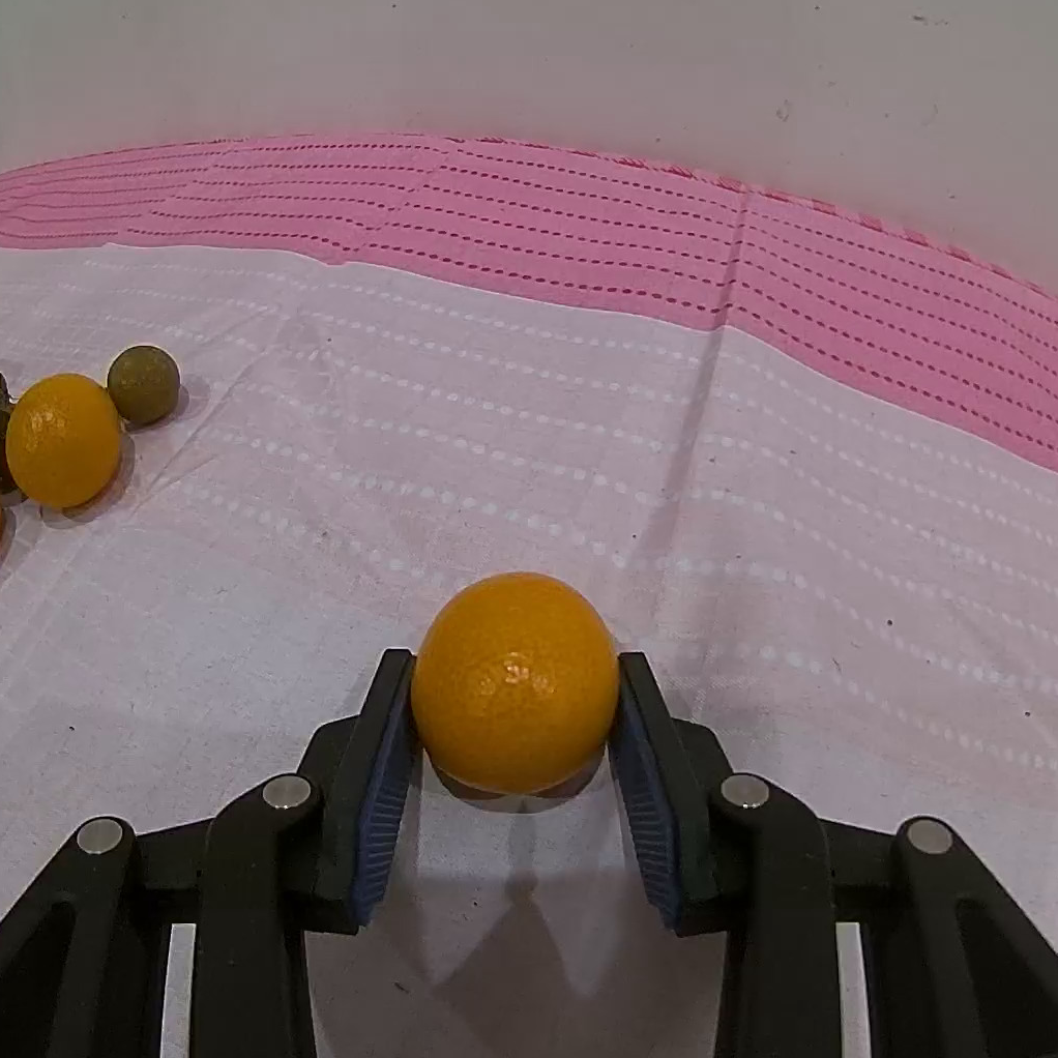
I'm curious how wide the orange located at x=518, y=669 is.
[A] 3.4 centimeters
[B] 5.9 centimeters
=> A
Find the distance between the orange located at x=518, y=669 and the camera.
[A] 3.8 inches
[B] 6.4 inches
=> A
